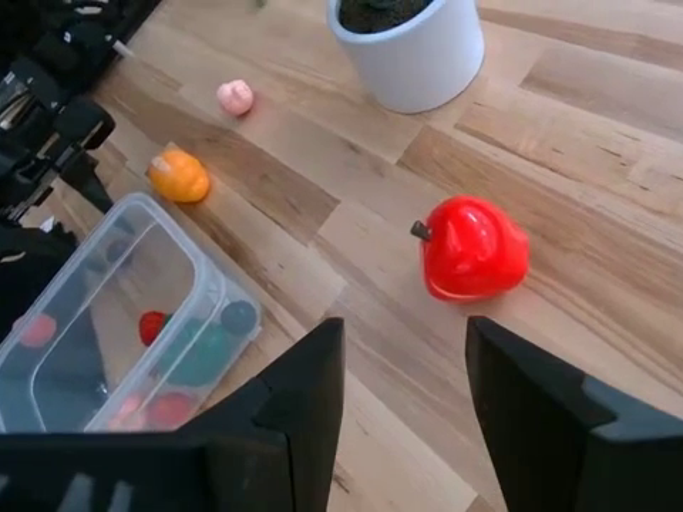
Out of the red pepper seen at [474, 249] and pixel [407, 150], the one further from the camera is pixel [407, 150].
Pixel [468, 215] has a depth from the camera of 24cm.
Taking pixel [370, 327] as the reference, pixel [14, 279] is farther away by 18cm.
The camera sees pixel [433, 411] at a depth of 26cm.
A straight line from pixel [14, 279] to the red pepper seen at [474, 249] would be 47cm long.
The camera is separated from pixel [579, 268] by 25cm.
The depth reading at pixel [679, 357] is 22cm.
